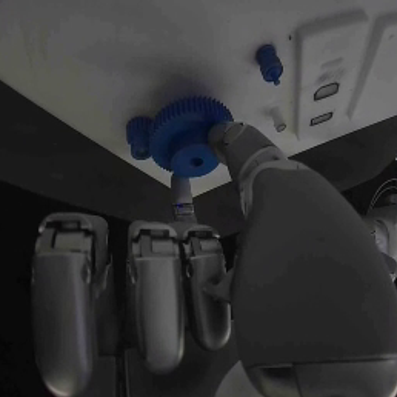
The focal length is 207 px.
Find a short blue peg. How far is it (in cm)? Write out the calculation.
Location: (270, 62)
Edges: (261, 45), (278, 83)
Span in pixels = sqrt((278 - 261)^2 + (83 - 45)^2) = 42 px
Actual span ≈ 2.3 cm
Distance = focal length * actual span / span in pixels = 207 * 2.3 / 42 = 11.3 cm
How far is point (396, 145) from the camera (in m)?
0.360
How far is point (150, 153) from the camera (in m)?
0.140
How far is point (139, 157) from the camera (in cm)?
14.1
